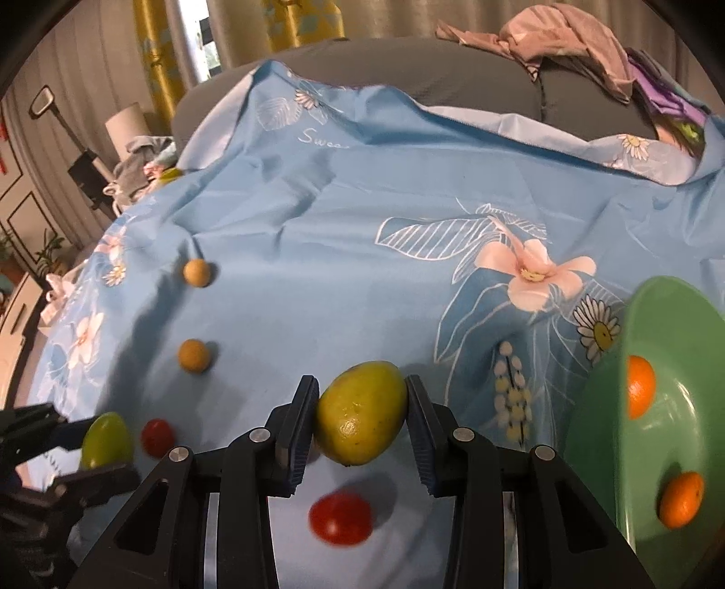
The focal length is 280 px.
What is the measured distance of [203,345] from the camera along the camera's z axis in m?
0.183

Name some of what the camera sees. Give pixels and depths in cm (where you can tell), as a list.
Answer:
- yellow-green mango (360, 412): 9.3 cm
- red tomato (340, 518): 10.2 cm
- green bowl (635, 453)

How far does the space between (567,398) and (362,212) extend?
0.219 meters

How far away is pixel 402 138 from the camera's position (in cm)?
38.0

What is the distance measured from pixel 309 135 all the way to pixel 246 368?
1.330ft

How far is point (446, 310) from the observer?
189 millimetres

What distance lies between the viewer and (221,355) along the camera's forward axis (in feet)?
0.627

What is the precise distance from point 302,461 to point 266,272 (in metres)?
0.187

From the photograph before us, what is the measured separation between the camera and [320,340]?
0.621 feet

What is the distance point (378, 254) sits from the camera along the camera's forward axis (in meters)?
0.212

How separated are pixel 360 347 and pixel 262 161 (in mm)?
328

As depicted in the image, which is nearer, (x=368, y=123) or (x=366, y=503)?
(x=366, y=503)

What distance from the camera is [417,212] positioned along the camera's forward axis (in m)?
0.250

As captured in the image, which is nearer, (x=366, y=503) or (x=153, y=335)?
(x=366, y=503)

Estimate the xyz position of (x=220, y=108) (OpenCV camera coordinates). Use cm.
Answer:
(-26.6, -38.3, 37.5)

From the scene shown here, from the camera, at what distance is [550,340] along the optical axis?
158 mm

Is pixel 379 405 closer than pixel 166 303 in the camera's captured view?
Yes

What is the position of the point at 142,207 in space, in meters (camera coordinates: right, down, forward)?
(-0.412, -0.195, 0.378)
